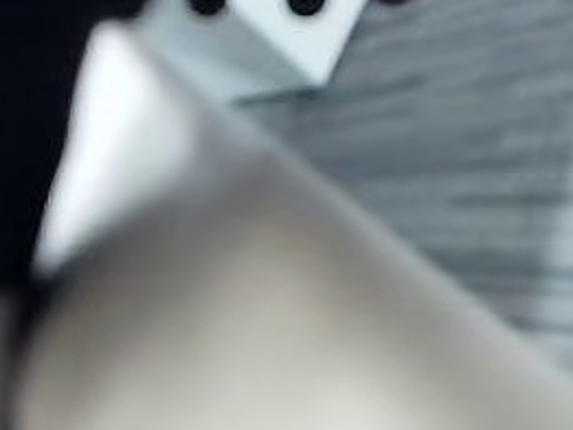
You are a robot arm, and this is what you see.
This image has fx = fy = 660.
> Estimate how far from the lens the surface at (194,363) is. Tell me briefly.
Relative to the camera, the surface at (194,363) sits at a depth of 0.090 m.
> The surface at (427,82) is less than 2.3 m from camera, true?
yes
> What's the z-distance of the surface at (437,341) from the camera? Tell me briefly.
The surface at (437,341) lies at roughly 0.088 m from the camera.
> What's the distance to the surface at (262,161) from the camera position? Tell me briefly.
The surface at (262,161) lies at roughly 0.122 m from the camera.
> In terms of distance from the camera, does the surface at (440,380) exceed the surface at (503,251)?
no
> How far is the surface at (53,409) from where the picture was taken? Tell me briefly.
The surface at (53,409) appears at a camera distance of 0.096 m.
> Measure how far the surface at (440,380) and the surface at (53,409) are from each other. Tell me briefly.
Between the surface at (440,380) and the surface at (53,409), the distance is 0.055 m.
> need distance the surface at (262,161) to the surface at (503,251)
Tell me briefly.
The surface at (262,161) and the surface at (503,251) are 0.993 m apart.
